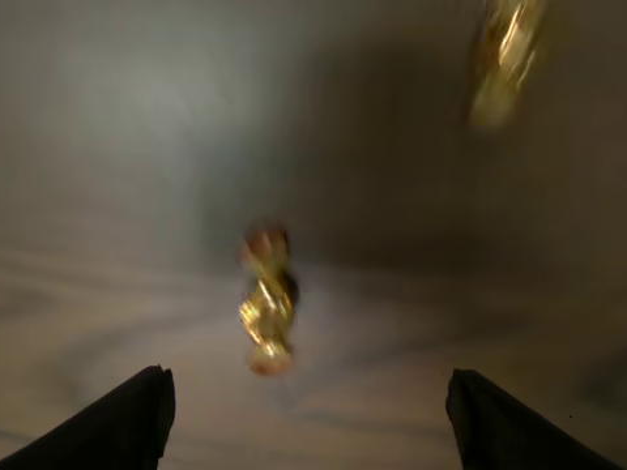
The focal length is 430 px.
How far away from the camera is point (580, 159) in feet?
0.51

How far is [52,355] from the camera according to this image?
0.572 ft

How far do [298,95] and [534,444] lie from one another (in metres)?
0.12

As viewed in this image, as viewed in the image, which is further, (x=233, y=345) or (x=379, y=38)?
(x=233, y=345)

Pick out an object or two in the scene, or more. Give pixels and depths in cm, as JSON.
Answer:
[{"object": "gold candy", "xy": [265, 317], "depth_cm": 16.8}]

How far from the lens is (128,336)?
0.565 ft

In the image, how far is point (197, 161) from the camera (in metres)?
0.15

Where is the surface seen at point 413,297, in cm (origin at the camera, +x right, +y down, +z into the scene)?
(4.0, 2.5, 16.9)

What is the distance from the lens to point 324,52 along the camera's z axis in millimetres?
143

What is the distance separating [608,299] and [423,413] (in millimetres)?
89

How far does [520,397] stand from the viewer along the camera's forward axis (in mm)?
183

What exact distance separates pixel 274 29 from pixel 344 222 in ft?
0.23

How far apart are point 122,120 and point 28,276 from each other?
7.3 centimetres

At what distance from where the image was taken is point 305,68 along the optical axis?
0.14 metres

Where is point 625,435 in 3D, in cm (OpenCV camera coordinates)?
(14.0, 9.0, 18.9)

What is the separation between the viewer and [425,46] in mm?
143

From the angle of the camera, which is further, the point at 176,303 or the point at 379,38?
the point at 176,303

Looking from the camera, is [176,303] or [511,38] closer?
[511,38]
